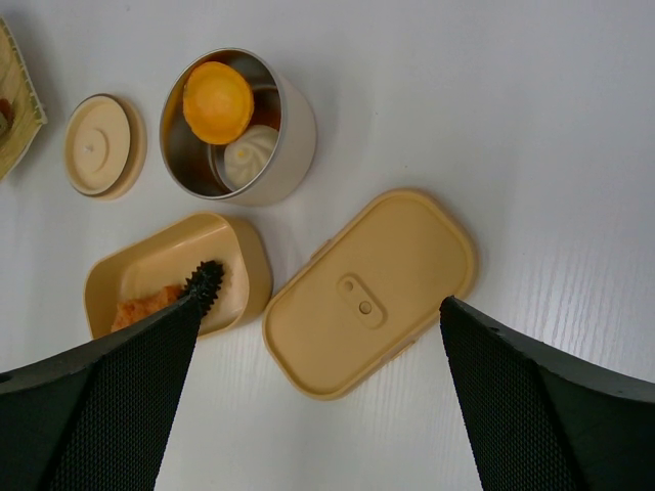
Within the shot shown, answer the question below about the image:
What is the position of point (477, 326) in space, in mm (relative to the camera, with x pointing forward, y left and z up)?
(114, -43, -22)

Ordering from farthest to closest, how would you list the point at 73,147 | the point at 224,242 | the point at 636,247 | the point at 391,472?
the point at 73,147
the point at 224,242
the point at 391,472
the point at 636,247

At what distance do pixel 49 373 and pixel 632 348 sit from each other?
303mm

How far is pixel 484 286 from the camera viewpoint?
0.931 ft

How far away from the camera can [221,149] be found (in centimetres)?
33.9

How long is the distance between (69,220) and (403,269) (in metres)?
0.39

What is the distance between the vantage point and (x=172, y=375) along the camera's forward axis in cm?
12.3

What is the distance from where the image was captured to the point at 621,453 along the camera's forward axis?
6.0 cm

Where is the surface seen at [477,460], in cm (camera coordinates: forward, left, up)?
(11.4, -4.3, -6.1)

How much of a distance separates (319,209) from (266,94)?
10.0 cm

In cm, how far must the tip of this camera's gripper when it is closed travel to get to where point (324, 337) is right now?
18.3

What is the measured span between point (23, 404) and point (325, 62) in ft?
1.08

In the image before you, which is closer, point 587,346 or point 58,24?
point 587,346

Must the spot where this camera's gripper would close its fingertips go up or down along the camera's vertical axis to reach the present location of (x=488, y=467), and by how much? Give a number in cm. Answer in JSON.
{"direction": "down", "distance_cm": 3.9}

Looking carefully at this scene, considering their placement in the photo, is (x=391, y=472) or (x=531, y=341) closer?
(x=531, y=341)

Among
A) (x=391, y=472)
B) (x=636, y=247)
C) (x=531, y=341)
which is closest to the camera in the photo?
(x=531, y=341)

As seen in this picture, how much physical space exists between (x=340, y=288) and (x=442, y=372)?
0.324 ft

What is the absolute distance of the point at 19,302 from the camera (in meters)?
0.49

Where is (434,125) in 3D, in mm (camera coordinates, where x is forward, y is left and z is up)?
(300, -80, 93)

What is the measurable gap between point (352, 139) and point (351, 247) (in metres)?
0.09

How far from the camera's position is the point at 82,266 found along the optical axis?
44.7cm

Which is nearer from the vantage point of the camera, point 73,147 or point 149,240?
point 149,240

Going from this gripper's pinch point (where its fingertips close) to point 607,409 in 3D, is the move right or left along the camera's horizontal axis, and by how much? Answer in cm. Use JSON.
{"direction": "right", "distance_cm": 4.8}

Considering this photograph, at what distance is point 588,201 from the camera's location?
0.852 ft

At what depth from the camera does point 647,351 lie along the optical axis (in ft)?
0.81

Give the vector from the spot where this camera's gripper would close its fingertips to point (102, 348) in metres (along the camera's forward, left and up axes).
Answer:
(-0.055, 0.049, -0.003)

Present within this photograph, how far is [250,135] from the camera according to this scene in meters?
0.32
